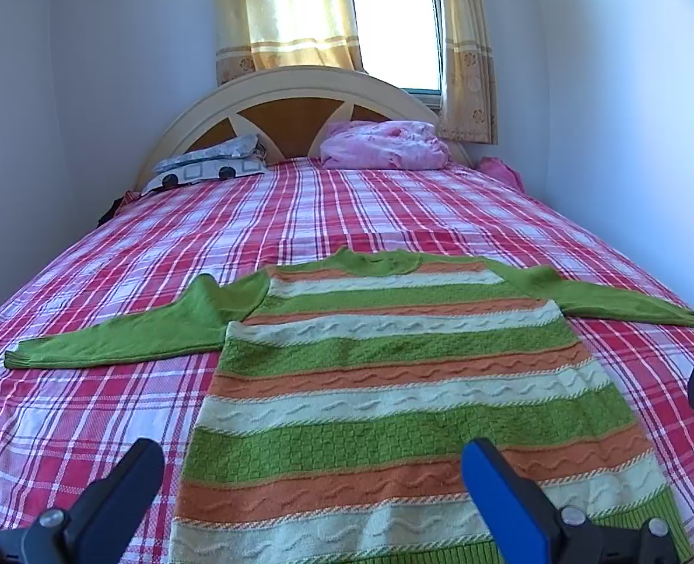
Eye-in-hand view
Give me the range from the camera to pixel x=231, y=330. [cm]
Close to 34.9 cm.

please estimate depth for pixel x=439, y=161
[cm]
I'd say 137.2 cm.

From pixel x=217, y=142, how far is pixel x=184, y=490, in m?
My estimate is 1.746 m.

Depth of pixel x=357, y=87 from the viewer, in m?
Depth: 1.584 m.

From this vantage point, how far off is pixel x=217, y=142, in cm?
The depth is 162.3 cm.

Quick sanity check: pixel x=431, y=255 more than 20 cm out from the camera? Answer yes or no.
yes

